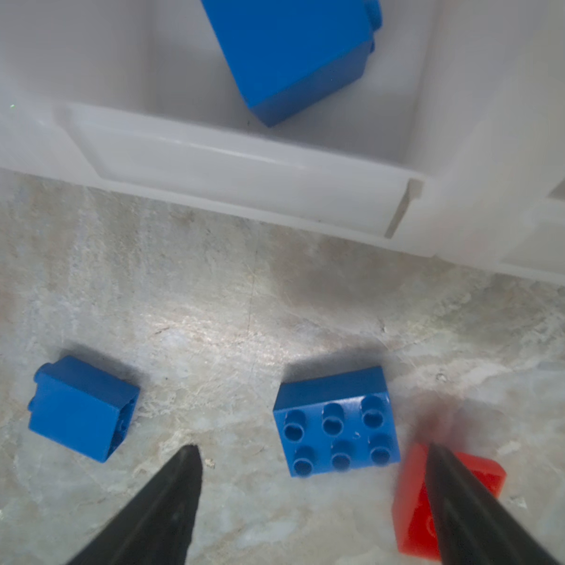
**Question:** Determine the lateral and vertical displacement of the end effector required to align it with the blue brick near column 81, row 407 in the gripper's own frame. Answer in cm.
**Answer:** Aligning the claw with the blue brick near column 81, row 407 in the tool frame takes 10.3 cm to the left and 2.3 cm down.

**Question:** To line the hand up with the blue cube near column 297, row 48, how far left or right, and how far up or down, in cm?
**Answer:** Approximately 0.3 cm to the left and 10.2 cm up.

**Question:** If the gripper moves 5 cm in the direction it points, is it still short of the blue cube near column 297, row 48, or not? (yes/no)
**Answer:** no

